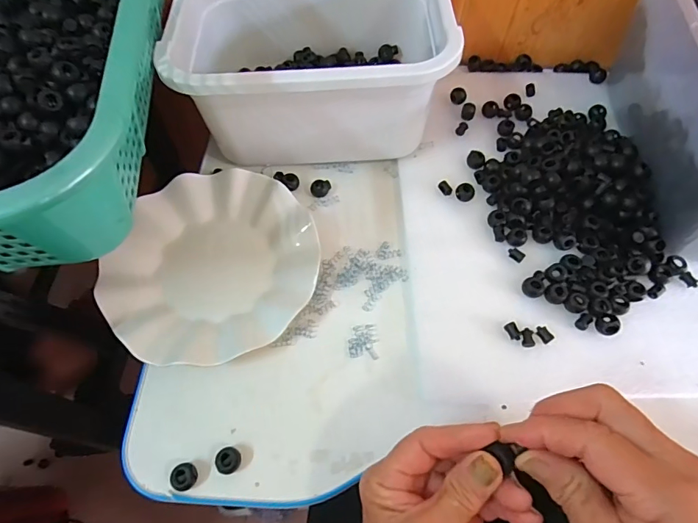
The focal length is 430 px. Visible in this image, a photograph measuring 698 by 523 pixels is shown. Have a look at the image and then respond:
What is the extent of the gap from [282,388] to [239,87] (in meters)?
0.239

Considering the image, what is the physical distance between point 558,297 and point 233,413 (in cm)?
28.2

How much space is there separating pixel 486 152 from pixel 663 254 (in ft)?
0.596

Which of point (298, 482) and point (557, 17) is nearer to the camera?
point (298, 482)

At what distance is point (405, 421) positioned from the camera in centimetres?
33.1

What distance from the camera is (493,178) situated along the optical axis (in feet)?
1.391

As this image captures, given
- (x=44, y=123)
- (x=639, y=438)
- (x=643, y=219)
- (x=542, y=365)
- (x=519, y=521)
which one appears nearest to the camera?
(x=639, y=438)

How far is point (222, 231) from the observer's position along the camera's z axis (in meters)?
0.408

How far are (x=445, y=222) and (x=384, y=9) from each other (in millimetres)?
246

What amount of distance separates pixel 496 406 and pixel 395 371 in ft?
0.269

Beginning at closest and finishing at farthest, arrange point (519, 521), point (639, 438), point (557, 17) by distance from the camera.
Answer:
point (639, 438), point (519, 521), point (557, 17)

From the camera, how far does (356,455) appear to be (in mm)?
320

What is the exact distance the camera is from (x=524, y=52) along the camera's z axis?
0.524 meters

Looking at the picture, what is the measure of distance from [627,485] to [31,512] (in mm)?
980

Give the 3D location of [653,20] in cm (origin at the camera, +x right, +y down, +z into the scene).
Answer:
(28.1, -22.3, 39.9)

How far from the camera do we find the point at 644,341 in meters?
0.351

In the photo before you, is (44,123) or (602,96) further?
(602,96)

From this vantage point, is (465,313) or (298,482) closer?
(298,482)

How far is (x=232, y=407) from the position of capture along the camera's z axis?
0.332 meters

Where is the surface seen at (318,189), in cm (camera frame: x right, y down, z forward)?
(-3.1, -7.1, 42.7)

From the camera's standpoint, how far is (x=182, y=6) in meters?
0.390

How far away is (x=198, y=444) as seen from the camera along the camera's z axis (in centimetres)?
32.0

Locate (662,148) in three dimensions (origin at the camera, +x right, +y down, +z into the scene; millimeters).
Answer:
(274, -99, 378)
